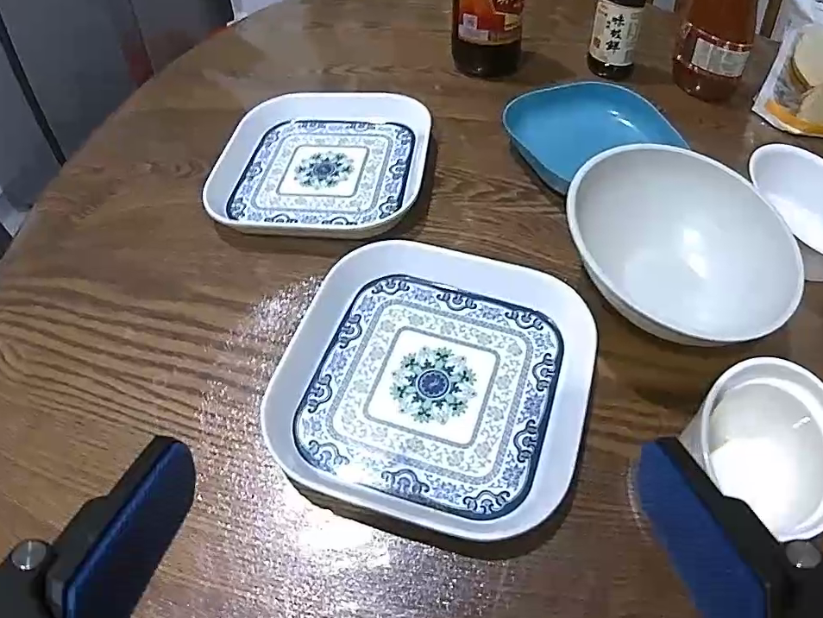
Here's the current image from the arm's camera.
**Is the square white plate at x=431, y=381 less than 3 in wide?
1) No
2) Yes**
1) No

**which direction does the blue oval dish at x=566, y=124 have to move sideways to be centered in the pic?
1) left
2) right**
1) left

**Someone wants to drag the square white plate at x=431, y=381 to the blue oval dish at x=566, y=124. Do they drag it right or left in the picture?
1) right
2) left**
1) right

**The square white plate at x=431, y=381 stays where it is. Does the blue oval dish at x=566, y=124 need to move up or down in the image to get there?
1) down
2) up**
1) down

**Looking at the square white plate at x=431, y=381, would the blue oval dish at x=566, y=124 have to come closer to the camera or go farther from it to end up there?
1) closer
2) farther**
1) closer

